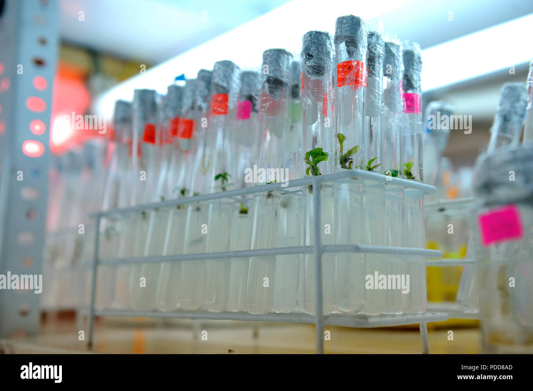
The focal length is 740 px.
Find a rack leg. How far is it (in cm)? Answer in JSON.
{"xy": [317, 268], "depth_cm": 49.1}
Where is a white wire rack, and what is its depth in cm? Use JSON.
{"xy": [263, 252], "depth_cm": 52.8}
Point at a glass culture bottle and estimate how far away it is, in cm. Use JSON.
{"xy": [351, 157], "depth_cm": 51.9}
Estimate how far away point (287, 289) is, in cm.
54.0
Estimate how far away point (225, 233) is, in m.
0.603
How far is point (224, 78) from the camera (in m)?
0.619
